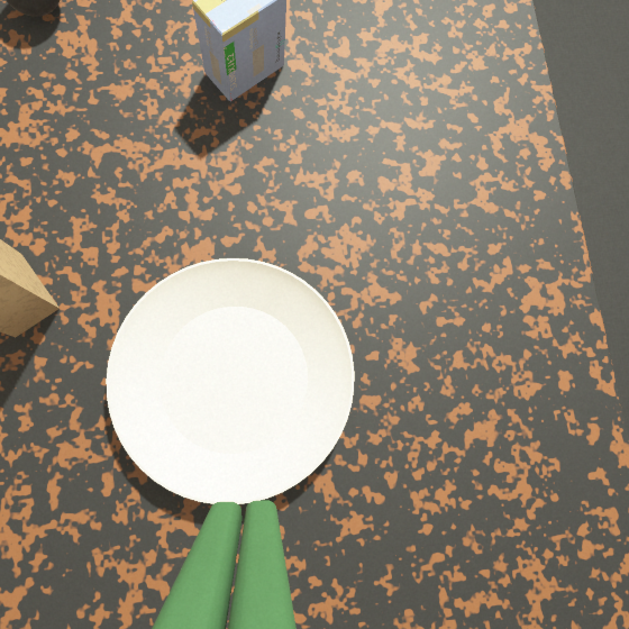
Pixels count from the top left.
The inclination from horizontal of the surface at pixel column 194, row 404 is 0°.
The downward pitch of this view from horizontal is 77°.
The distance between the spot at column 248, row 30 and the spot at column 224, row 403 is 230 millimetres.
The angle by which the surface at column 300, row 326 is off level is 28°.
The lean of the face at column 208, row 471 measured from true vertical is 61°.
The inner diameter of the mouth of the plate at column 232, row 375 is 145 millimetres.
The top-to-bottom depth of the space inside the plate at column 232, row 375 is 16 millimetres.
